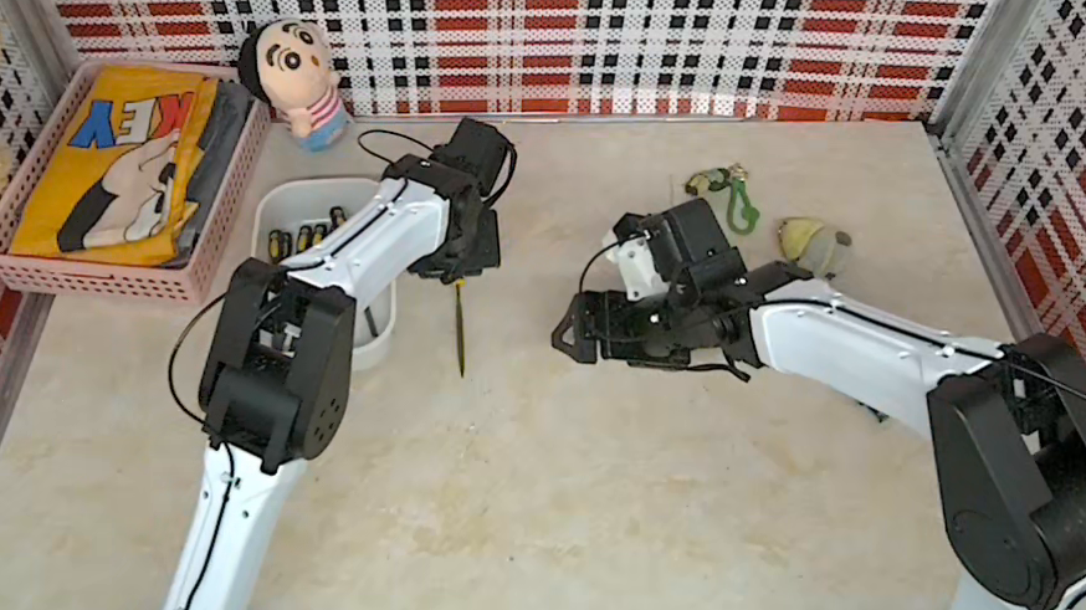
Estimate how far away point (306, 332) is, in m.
0.629
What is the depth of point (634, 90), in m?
1.275
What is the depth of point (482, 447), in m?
0.951
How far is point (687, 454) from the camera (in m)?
0.943
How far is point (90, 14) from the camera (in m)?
1.156
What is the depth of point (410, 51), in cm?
121.7
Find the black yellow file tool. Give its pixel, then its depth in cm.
(457, 306), 104.7 cm
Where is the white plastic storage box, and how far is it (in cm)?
(283, 203), 107.9 cm
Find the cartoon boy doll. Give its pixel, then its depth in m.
(283, 62), 1.103 m
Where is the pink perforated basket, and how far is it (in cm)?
(111, 178), 108.6 cm
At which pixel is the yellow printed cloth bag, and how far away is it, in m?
(124, 169), 1.091 m
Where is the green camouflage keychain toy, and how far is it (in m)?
(698, 183), 1.155 m
